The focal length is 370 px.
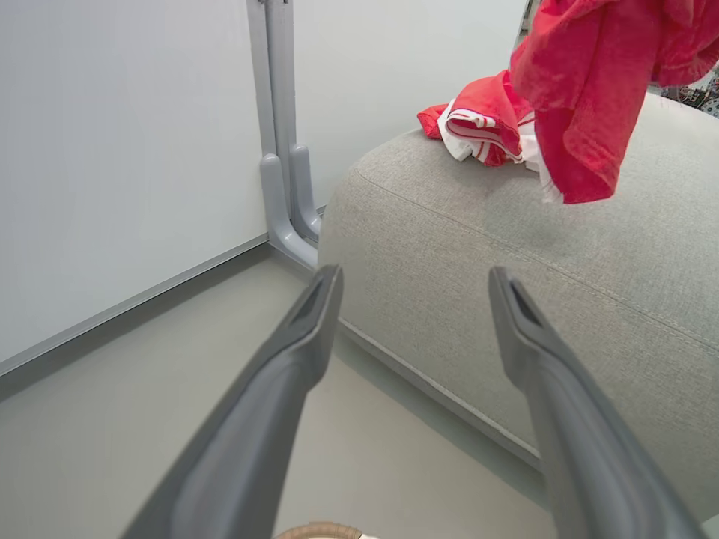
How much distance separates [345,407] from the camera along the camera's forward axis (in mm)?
589

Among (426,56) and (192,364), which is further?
(426,56)

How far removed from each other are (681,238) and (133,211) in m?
0.725

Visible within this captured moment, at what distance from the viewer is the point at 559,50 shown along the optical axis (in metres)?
0.258

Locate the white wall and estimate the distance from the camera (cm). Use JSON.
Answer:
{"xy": [76, 150], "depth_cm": 50.4}

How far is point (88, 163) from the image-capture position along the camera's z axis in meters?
0.520

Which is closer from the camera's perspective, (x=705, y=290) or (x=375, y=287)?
(x=705, y=290)

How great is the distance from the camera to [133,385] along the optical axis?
60.7 centimetres

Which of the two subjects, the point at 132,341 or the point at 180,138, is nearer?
the point at 180,138

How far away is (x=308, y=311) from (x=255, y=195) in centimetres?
68.9

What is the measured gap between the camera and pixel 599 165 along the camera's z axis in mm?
279

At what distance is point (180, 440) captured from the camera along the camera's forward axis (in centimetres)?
54.1

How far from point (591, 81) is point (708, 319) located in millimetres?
232

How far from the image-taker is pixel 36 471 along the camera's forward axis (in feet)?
1.644

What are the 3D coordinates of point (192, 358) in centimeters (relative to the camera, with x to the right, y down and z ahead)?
(-28.4, 15.4, 65.4)

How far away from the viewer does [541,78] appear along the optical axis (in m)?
0.275

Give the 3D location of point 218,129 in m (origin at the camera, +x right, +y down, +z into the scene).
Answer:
(-0.227, -0.228, 0.628)

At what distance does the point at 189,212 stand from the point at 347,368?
38.2 cm
